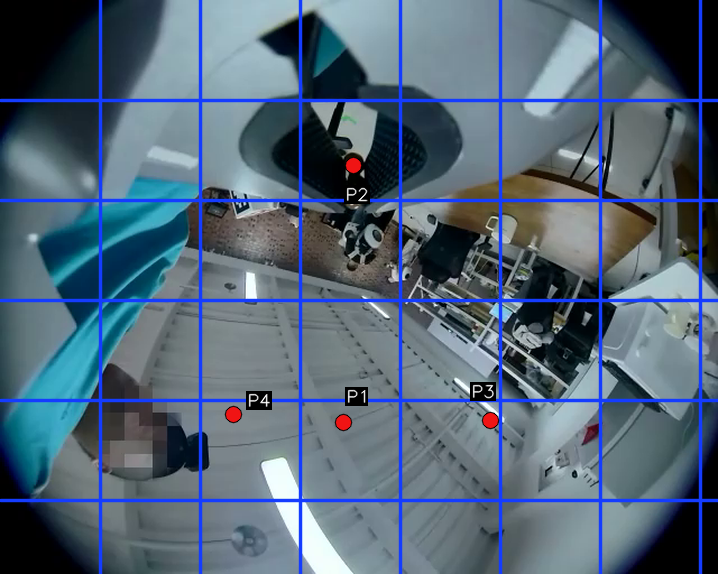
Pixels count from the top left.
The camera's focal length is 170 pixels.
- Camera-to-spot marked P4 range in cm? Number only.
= 159
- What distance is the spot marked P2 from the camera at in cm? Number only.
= 9
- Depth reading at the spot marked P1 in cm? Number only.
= 216
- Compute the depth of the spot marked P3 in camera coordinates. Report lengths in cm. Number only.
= 271
